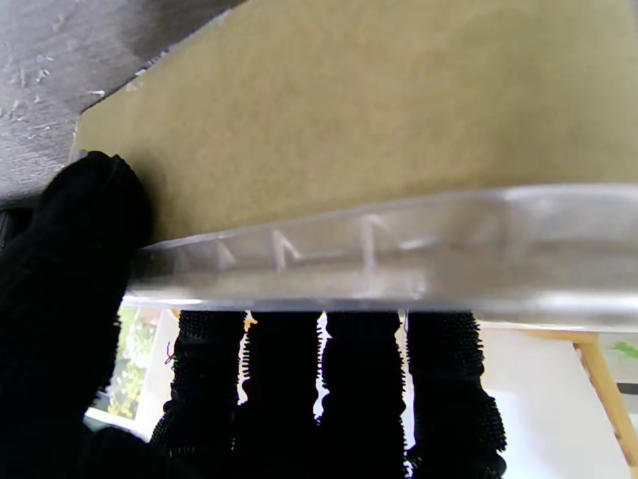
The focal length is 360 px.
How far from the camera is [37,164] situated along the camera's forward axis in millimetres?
149

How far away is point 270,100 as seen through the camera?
0.213ft

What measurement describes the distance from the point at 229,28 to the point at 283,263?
0.05 m

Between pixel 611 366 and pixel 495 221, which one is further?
pixel 611 366

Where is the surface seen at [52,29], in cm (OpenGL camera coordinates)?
(-5.8, 4.6, -7.4)

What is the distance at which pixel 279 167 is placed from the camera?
0.205 feet

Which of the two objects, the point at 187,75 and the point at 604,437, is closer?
the point at 187,75

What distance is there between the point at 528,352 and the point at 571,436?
0.07 metres

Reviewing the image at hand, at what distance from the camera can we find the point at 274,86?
6.5cm

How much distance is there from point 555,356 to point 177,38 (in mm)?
369

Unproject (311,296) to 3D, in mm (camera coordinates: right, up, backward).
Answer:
(-1, -9, -58)

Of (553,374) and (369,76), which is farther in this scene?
(553,374)

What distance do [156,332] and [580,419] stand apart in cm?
47.0

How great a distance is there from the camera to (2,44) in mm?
78

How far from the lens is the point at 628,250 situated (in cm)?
4.6

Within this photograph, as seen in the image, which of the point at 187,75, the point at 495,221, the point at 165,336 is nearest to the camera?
the point at 495,221

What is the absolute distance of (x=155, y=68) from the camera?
0.282 feet

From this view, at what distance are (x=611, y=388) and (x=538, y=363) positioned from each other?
5.6 cm

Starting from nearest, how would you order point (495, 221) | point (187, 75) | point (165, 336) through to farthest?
point (495, 221)
point (187, 75)
point (165, 336)

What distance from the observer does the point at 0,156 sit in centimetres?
14.0

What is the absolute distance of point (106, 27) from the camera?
74mm

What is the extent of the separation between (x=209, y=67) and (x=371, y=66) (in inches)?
1.48

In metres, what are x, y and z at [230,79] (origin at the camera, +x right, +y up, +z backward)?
(-0.017, 0.031, -0.071)
